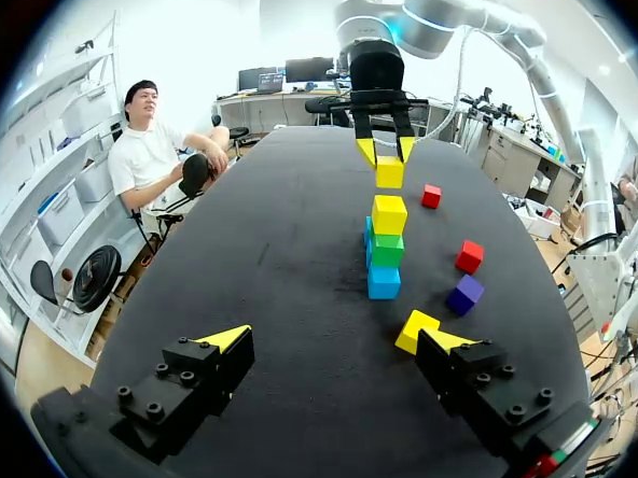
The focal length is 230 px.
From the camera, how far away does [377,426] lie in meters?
0.14

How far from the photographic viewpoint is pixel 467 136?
1964mm

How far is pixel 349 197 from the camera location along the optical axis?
0.40 metres

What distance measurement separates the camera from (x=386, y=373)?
180 mm

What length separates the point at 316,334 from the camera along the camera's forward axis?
8.43 inches

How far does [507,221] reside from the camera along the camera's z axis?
13.88 inches

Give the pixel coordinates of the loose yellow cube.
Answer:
[415, 331]

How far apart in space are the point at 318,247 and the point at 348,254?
0.04 meters

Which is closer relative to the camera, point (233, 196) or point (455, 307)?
point (455, 307)

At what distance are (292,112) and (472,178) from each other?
268.8 cm

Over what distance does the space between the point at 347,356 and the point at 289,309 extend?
0.264 ft

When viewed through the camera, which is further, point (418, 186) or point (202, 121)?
point (202, 121)

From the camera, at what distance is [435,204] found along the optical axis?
0.37m

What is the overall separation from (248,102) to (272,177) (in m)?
2.90

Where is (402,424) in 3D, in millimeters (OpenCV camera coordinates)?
(70, 163, 139)

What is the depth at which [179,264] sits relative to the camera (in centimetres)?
28.3

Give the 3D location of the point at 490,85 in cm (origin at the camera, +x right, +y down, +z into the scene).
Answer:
(208.8, -197.3, 171.7)

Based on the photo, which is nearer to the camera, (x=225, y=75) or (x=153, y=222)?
(x=153, y=222)
